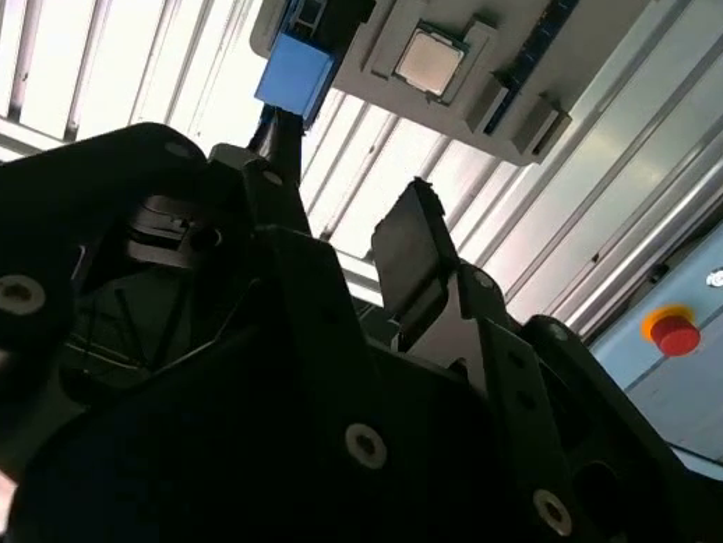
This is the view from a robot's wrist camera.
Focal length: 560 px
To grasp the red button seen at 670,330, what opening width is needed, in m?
It measures about 0.038m.
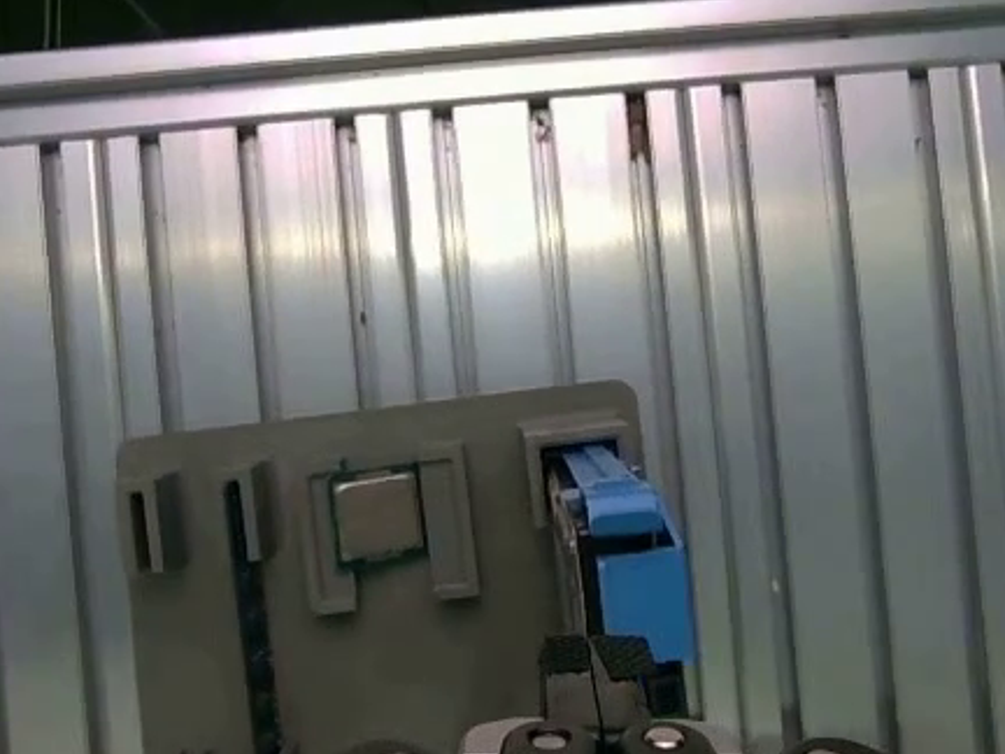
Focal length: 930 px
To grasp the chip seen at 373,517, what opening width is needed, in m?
It measures about 0.032m.
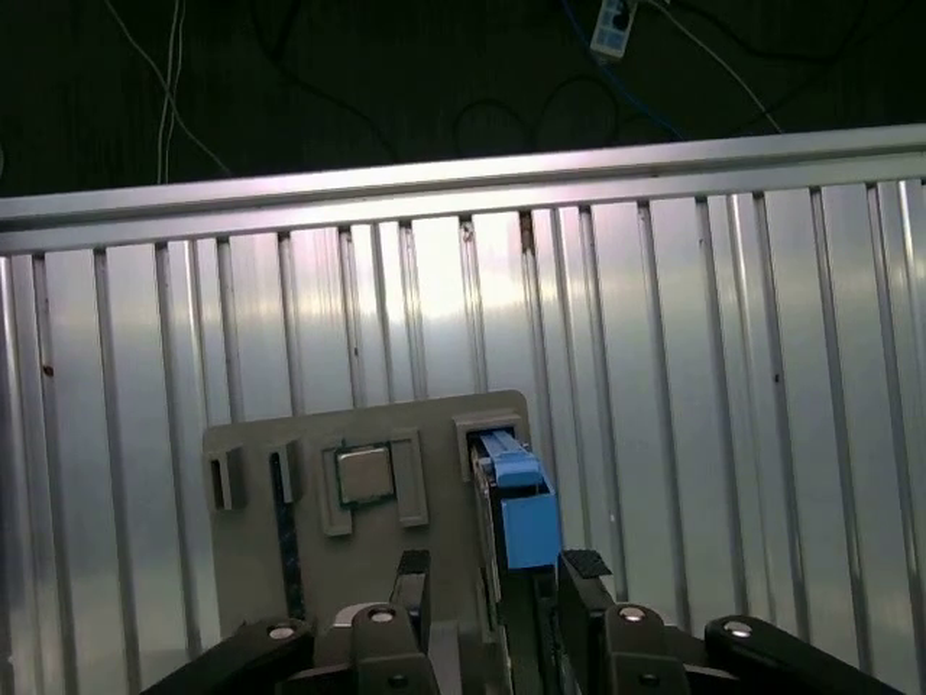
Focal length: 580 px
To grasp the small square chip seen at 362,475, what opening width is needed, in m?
It measures about 0.032m.
